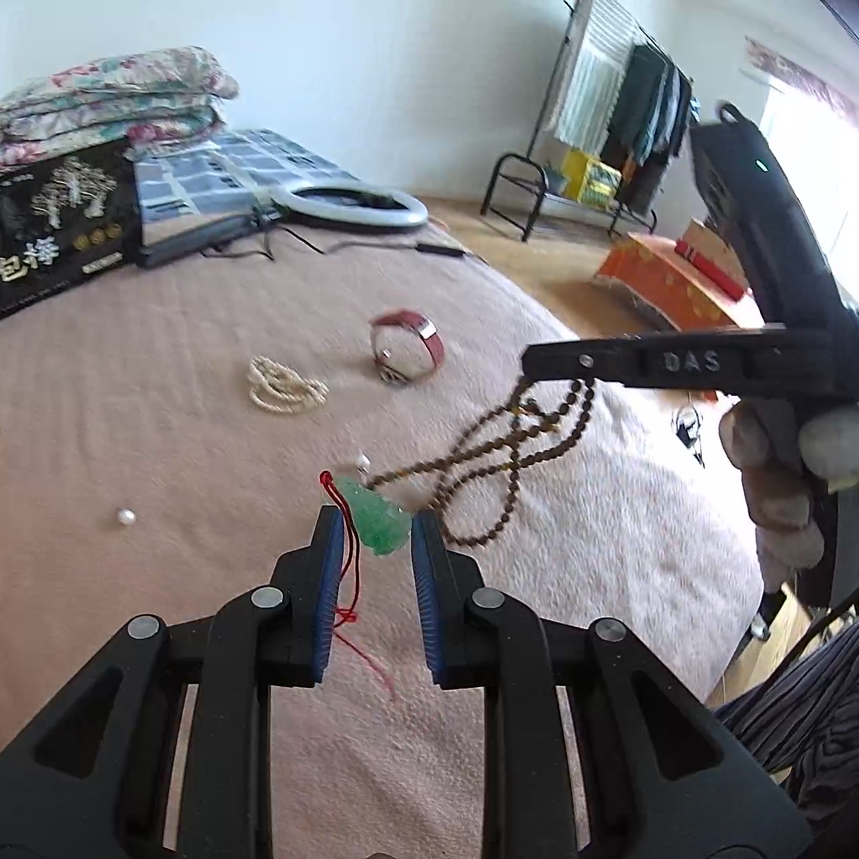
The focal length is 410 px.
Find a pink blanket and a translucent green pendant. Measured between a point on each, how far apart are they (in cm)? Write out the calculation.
Pink blanket: at (113, 389), depth ~ 26.2 cm
Translucent green pendant: at (381, 526), depth ~ 11.9 cm
Difference across the image ~ 20.5 cm
Depth difference = 26.2 - 11.9 = 14.3 cm
Straight-line distance = sqrt(difference across the image**2 + depth difference**2) = sqrt(20.5**2 + 14.3**2) = 25.0 cm
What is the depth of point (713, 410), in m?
1.07
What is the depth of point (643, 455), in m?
0.33
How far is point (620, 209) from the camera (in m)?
2.10
